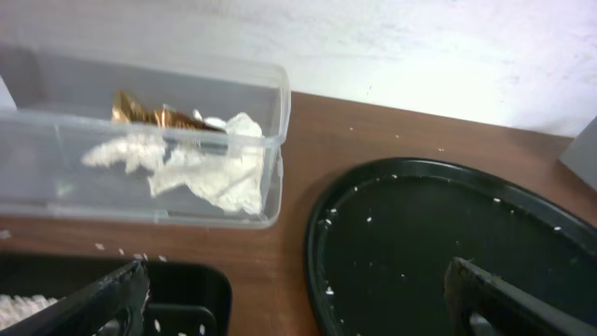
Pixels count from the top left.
Q1. sideways move needed to align with the brownish wrapper scrap near [129, 112]? Roughly is fine.
A1. Left: 21 centimeters

Q2. gripper pushed 12 centimeters where it points... still short of the round black serving tray near [411, 213]?
A2. Yep

Q3. How far forward is the brownish wrapper scrap near [129, 112], measured from the fingertips along where the gripper points? Roughly is fine.
A3. 29 centimeters

Q4. side-to-side offset of the round black serving tray near [411, 213] from fingertips
Roughly is fine.
A4. Right: 13 centimeters

